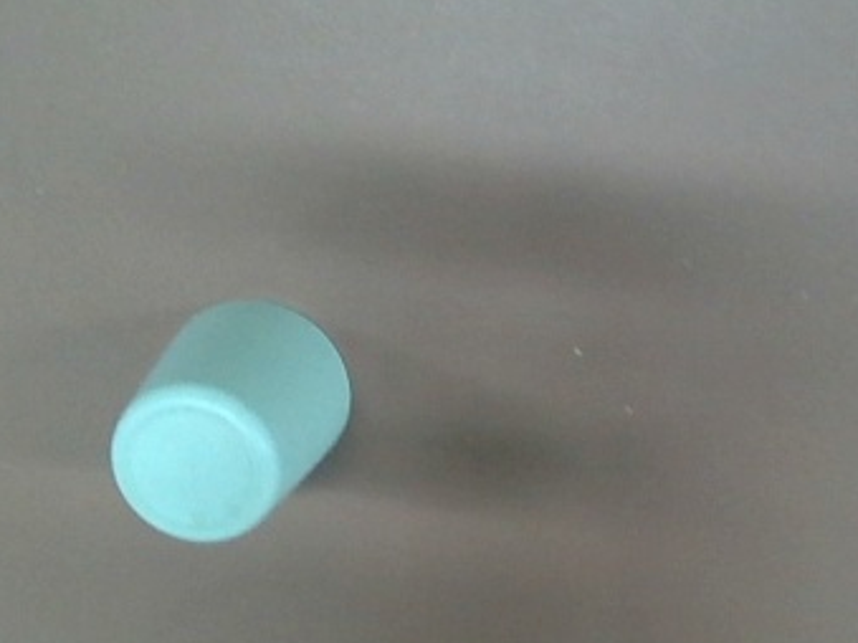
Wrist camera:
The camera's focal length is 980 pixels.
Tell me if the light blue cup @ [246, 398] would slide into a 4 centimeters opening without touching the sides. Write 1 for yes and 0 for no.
0
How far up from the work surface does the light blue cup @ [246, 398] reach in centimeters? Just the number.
8.4
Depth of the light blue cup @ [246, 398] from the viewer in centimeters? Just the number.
32.0
